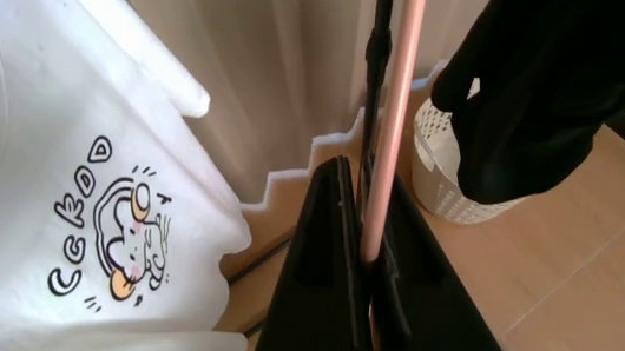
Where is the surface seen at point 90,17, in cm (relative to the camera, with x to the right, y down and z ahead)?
(-22.8, -16.3, 40.8)

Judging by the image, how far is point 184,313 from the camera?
0.631 meters

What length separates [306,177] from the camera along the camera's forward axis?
1.312 metres

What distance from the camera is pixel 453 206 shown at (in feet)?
3.451

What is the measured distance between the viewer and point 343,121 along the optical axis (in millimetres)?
1232

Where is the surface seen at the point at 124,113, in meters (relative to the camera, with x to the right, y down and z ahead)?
(-0.221, -0.073, 0.466)

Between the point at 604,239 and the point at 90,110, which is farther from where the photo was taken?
the point at 604,239

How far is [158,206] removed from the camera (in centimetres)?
57.7

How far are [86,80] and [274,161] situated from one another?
32.84 inches

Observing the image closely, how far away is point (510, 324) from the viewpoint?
3.478 feet

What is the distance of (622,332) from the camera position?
1.026m

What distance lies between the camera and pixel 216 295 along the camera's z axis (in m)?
0.777

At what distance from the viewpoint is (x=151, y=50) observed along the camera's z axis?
491 millimetres

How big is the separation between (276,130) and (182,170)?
19.81 inches

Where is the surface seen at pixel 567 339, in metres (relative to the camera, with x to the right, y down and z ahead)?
(0.720, 0.463, 1.029)

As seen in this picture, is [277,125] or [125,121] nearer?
[125,121]

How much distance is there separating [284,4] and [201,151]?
1.064ft

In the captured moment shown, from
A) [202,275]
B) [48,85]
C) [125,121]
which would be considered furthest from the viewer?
[202,275]

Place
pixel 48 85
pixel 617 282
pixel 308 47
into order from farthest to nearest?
pixel 617 282
pixel 308 47
pixel 48 85

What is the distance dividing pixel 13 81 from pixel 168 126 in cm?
24.5

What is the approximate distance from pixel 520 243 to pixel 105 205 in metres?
1.153

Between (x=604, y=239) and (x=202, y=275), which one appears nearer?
(x=202, y=275)
